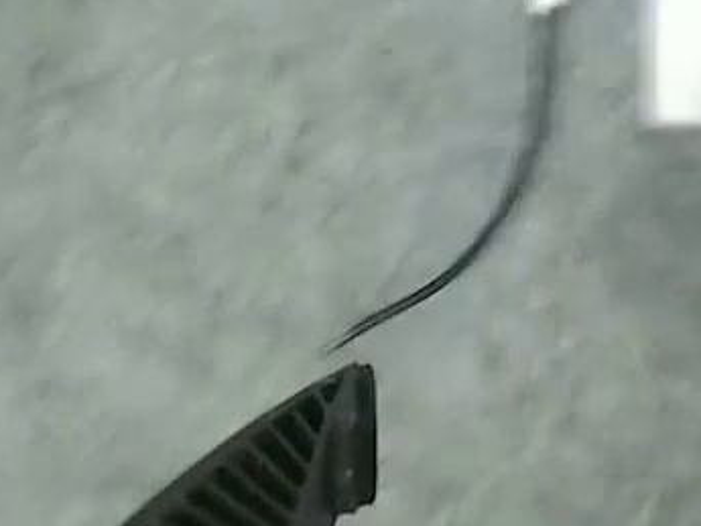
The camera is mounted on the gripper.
what is distance of the surface at x=263, y=370 to the camera
No need to be exact.
27cm
Is the surface at x=643, y=161 at less than 18cm from the camera? Write 1 for yes and 0 for no.
0
the camera and the surface at x=25, y=354 less than 50cm apart? Write 1 for yes and 0 for no.
1
Could you estimate how far the surface at x=612, y=224 is from the camera? No need to be exact.
27cm
What's the camera depth reading for the surface at x=364, y=512? No need to be exact.
27cm
Measure the surface at x=25, y=354 to the surface at x=364, y=512, straight line. No need to be exact.
11cm
